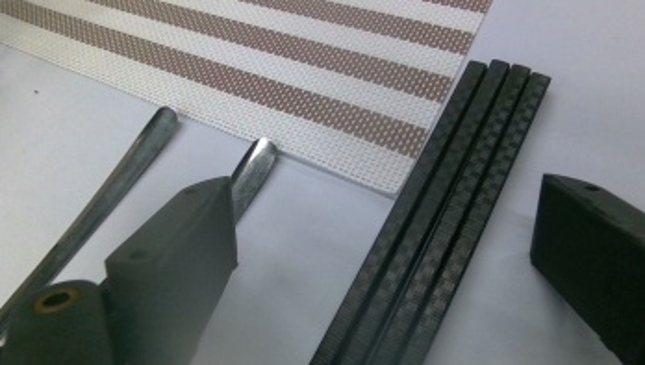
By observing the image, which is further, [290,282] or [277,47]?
[277,47]

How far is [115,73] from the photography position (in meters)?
0.165

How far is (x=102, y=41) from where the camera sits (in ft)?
0.582

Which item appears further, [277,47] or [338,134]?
[277,47]

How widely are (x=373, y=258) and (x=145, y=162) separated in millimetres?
85

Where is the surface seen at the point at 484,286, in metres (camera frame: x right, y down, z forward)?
(0.040, 0.026, 0.098)

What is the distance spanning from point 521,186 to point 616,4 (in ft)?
0.276

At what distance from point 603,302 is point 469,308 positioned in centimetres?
3.2

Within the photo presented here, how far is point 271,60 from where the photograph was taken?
15.2 cm

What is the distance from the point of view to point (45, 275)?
124 millimetres

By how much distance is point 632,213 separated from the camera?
0.068m

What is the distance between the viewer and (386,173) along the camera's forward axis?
4.64 inches

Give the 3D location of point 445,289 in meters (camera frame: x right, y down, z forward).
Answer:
(0.029, 0.025, 0.094)

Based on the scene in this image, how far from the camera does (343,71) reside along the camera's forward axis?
0.466ft

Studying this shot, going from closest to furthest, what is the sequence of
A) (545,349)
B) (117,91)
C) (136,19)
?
(545,349), (117,91), (136,19)

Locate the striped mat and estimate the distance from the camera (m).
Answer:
[327,54], 0.148 m

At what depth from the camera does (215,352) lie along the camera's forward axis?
103mm

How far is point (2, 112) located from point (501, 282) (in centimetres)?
19.3
